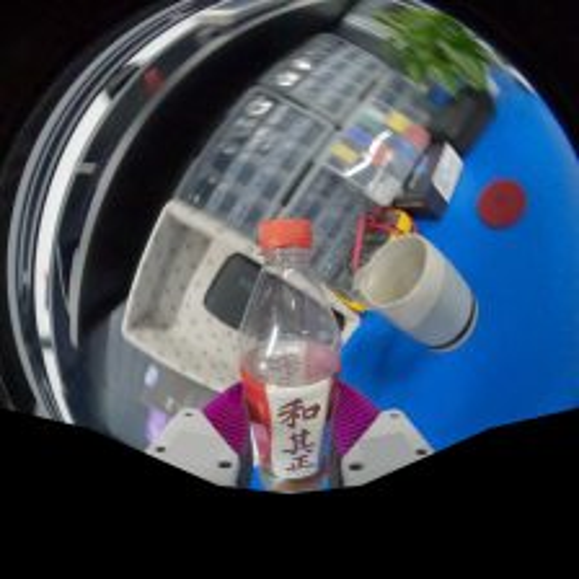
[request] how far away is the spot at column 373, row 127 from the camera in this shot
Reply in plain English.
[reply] The spot at column 373, row 127 sits 29.3 cm from the camera.
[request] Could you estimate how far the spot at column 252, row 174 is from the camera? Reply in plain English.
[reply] Along the camera's viewing axis, the spot at column 252, row 174 is 34.3 cm out.
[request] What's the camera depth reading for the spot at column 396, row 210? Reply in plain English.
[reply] From the viewpoint of this photo, the spot at column 396, row 210 is 32.4 cm away.
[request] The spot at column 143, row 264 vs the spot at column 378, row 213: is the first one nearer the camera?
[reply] yes
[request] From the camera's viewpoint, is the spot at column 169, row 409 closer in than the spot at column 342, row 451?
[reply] no
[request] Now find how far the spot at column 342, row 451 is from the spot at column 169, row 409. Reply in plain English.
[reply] Measured in 3D, the distance from the spot at column 169, row 409 to the spot at column 342, row 451 is 46.1 cm.
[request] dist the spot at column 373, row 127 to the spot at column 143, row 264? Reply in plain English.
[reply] The direct distance between the spot at column 373, row 127 and the spot at column 143, row 264 works out to 42.9 cm.
